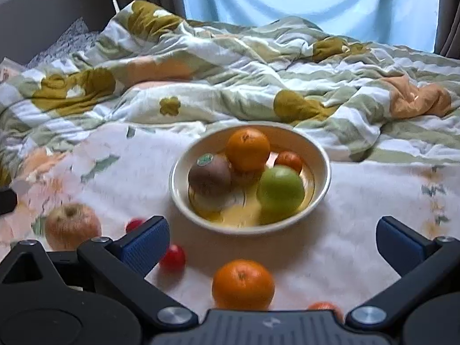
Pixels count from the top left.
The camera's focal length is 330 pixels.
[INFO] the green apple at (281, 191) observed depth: 356 millimetres
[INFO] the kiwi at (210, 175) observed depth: 381 millimetres
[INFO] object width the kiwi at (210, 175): 53 millimetres
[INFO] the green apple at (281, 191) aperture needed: 52 millimetres
